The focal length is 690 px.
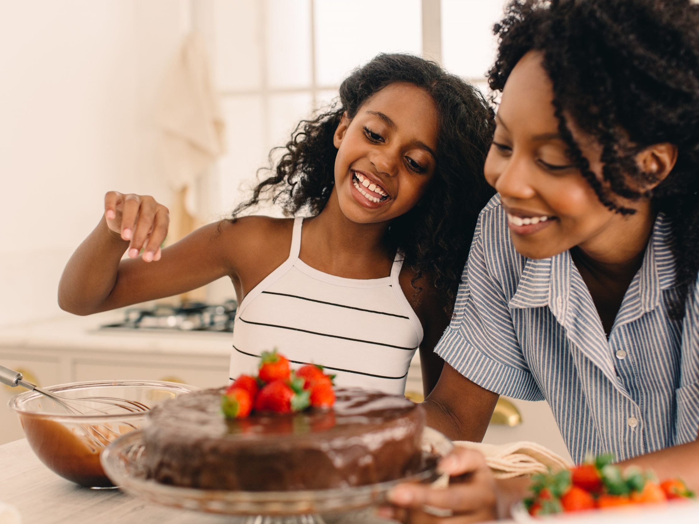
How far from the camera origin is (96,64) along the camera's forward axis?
9.11ft

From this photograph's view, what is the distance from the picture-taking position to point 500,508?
2.32 ft

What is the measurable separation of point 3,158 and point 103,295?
1345 millimetres

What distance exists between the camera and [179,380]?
2.21 metres

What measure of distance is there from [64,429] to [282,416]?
0.99ft

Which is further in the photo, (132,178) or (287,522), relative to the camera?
(132,178)

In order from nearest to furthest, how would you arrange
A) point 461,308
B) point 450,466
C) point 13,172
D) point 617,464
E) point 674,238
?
point 450,466
point 617,464
point 674,238
point 461,308
point 13,172

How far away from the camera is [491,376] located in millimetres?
1198

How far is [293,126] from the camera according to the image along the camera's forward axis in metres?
2.85

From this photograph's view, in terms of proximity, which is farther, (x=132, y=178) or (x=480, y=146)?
(x=132, y=178)

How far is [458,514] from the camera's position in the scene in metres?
0.67

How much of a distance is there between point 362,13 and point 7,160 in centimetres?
144

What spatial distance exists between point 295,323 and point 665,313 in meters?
0.76

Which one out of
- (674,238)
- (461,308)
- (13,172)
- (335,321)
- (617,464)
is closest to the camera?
(617,464)

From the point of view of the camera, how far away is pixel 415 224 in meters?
1.51

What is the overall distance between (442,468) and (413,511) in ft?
0.16

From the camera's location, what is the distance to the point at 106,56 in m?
2.81

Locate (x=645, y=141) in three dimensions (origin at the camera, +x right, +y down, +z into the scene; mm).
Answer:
(375, -153, 868)

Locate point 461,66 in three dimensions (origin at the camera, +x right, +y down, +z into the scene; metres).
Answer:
(0.42, -0.74, 2.61)

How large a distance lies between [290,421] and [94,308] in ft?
2.85

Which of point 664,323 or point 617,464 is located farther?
point 664,323

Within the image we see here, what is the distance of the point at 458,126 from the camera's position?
140 cm

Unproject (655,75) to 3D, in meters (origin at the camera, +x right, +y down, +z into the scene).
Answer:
(0.37, -0.22, 0.83)
